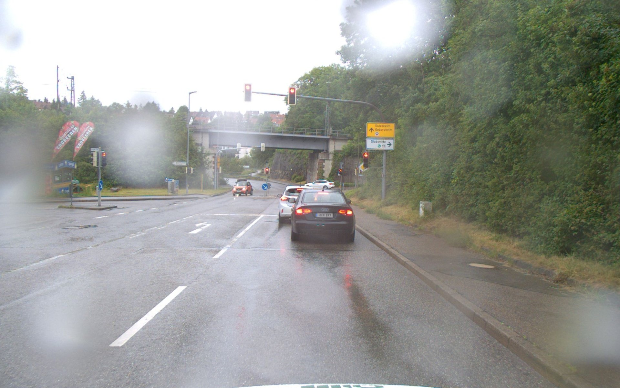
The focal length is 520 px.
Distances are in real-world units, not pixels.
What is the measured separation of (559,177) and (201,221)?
1272 centimetres

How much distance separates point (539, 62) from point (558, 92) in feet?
4.40

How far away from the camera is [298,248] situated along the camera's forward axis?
11880 millimetres

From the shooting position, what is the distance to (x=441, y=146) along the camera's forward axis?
19505mm

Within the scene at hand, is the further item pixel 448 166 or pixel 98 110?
pixel 98 110

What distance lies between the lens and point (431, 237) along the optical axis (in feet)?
46.8

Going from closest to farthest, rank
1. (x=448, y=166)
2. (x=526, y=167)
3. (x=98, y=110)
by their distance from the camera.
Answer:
(x=526, y=167) < (x=448, y=166) < (x=98, y=110)

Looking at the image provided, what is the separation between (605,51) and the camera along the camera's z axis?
896cm

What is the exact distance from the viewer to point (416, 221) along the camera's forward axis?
64.8 feet

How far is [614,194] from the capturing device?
929cm

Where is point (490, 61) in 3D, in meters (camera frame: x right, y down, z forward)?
(4.70, -3.28, 13.96)

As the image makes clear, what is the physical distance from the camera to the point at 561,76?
9.92 meters

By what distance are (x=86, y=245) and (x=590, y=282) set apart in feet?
33.9

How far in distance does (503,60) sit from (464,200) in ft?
15.4

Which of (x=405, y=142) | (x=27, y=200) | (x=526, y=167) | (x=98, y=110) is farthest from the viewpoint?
(x=98, y=110)

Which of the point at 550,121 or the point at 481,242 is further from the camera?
the point at 481,242

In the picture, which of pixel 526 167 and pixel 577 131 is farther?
pixel 526 167

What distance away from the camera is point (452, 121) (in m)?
19.1

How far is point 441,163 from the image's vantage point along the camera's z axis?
1917 centimetres

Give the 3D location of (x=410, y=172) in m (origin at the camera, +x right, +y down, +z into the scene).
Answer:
(4.82, -0.87, 26.30)

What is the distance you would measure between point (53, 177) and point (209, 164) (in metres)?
34.4

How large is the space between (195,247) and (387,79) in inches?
1246

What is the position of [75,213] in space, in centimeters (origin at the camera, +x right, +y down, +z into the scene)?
(-1099, 98, 2390)
